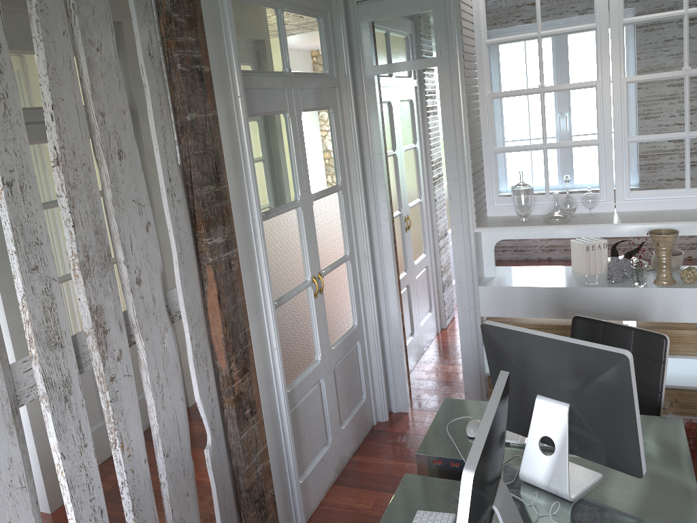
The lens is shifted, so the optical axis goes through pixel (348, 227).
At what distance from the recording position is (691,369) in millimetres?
3389

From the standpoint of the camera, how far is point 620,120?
11.0 feet

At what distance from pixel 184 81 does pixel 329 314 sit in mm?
1596

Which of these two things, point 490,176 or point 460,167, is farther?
point 490,176

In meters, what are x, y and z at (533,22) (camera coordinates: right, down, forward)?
(1.06, -1.17, 3.44)

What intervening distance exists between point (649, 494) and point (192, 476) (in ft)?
4.94

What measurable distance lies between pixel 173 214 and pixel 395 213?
2386mm

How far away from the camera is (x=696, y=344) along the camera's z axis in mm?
3143

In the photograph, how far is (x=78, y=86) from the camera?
5.76 feet

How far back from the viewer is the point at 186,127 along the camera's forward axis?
2155mm

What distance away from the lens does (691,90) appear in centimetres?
322

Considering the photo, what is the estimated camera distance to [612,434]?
1.74 meters

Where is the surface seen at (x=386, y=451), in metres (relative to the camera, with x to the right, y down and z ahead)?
(0.22, 1.29, 3.49)

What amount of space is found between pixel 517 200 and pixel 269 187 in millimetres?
1512

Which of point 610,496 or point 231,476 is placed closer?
point 610,496

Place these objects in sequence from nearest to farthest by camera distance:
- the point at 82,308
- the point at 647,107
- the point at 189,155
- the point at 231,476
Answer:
the point at 82,308
the point at 189,155
the point at 231,476
the point at 647,107

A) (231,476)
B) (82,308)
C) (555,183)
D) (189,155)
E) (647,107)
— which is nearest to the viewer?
(82,308)

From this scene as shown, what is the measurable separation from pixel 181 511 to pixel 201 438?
1828 millimetres

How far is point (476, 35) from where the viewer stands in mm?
3558

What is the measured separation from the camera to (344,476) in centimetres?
329

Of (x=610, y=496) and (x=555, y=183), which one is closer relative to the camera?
(x=610, y=496)

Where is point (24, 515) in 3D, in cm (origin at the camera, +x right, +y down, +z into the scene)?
(-84, 74, 156)

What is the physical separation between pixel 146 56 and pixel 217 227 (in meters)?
0.66
